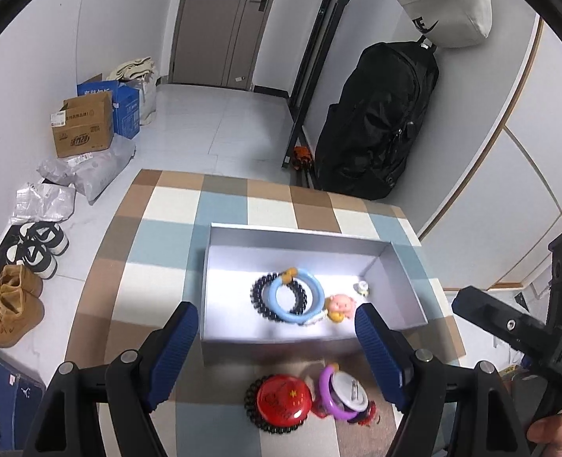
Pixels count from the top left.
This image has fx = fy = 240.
<question>Can you tell if the black bag at <374, 118> is closer to the camera than the grey open box at <299, 240>? Format: JSON</question>
<answer>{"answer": false}</answer>
<question>Tell me the distance between the camera and the table at <165, 228>. I need it in mm. Format: JSON</question>
<answer>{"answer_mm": 251}</answer>
<question>what depth is the pink pig charm at <340, 305> at
I need it in mm. Format: JSON</question>
<answer>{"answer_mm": 217}</answer>
<question>Is the red round badge at <284, 400> set back farther from the camera than the spot at <201, 54>? Format: JSON</question>
<answer>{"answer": false}</answer>
<question>From the camera, how far is the white round badge at <349, 388> (mm)? Format: JSON</question>
<answer>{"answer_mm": 160}</answer>
<question>How long would a straight line from the spot at <362, 161> to the grey open box at <299, 240> be (mm)? Format: JSON</question>
<answer>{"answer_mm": 388}</answer>
<question>Quick one: depth of the spot at <104, 73> (mm)? Format: JSON</question>
<answer>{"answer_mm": 919}</answer>
